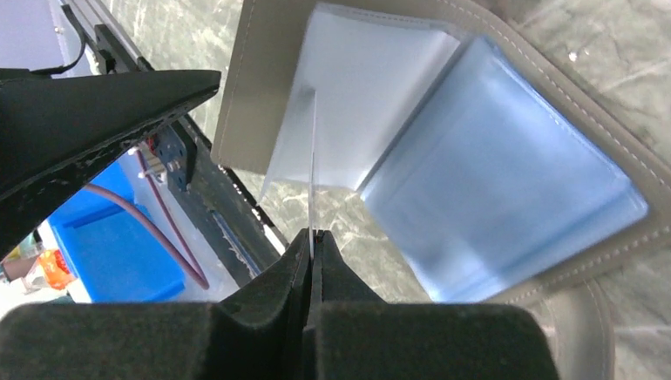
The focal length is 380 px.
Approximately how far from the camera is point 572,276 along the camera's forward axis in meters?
0.134

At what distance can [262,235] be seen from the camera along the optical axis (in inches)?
12.15

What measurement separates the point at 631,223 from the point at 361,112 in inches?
3.76

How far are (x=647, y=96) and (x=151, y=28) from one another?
1.137 feet

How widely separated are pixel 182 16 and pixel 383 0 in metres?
0.214

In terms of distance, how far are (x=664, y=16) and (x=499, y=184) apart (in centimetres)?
6.0

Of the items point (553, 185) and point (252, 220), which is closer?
point (553, 185)

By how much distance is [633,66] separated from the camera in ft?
0.339

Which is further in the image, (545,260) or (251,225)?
(251,225)

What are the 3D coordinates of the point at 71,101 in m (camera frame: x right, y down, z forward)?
(-0.089, -0.030, 0.125)

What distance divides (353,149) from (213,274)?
0.323 metres

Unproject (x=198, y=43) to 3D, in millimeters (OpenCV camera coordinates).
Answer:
(-100, -107, 272)

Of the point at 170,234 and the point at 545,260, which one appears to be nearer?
the point at 545,260

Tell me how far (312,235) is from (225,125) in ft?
0.195

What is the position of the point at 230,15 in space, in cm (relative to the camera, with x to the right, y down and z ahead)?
(-6.5, -10.8, 23.0)

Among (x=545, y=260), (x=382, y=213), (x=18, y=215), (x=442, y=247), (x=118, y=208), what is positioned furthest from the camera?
(x=118, y=208)

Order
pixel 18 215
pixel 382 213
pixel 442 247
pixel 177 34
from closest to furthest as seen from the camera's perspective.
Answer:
pixel 18 215 < pixel 442 247 < pixel 382 213 < pixel 177 34

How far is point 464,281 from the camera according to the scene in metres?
0.152

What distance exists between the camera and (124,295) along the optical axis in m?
0.484

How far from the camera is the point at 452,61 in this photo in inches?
5.15

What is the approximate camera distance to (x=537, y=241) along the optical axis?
127 millimetres

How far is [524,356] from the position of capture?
0.100ft

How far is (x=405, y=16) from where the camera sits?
121 millimetres
